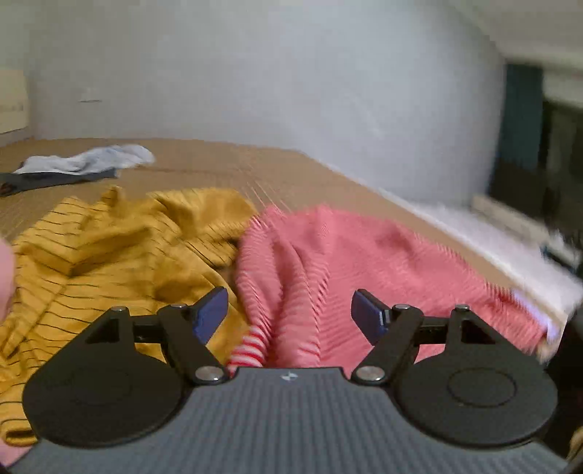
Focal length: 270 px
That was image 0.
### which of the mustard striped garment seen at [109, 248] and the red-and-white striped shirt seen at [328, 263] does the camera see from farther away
red-and-white striped shirt

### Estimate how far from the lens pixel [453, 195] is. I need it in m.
2.62

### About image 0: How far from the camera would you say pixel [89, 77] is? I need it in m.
1.21

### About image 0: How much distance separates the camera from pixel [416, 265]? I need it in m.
0.47

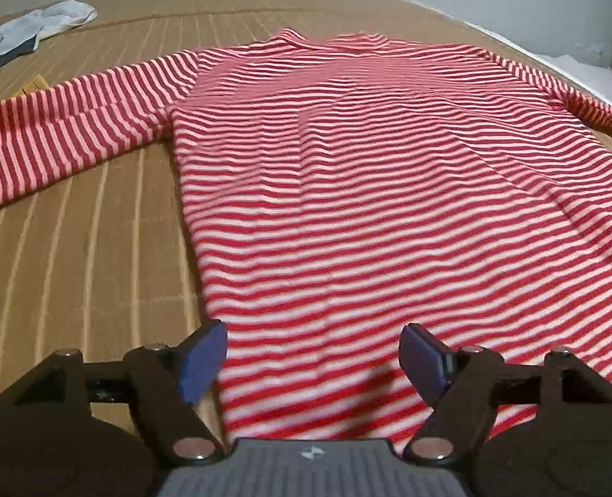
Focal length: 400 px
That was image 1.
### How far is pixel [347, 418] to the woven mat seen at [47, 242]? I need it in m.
0.21

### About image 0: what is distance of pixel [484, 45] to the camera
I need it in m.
1.89

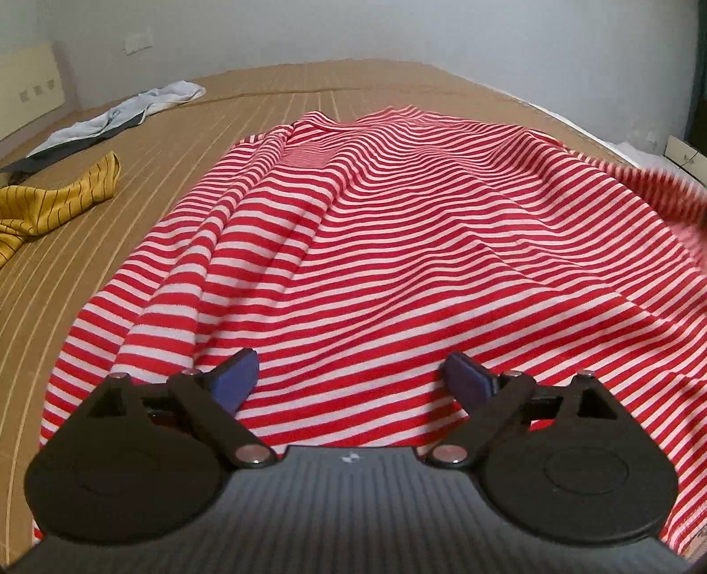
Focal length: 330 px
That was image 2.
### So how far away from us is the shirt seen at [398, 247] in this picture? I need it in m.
0.21

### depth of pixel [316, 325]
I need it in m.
0.17

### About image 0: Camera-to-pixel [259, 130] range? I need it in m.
1.76

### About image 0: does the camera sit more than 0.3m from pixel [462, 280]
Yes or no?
Yes.

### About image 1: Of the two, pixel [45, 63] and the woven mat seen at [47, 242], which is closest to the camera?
woven mat seen at [47, 242]

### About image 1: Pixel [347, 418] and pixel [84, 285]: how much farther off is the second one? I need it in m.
0.05

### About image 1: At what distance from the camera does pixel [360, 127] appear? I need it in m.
0.32

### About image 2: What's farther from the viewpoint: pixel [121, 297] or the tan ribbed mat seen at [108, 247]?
tan ribbed mat seen at [108, 247]

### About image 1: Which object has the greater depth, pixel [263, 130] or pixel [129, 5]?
pixel [129, 5]

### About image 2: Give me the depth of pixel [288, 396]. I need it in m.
0.14

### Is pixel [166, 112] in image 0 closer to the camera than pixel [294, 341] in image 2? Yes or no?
No.

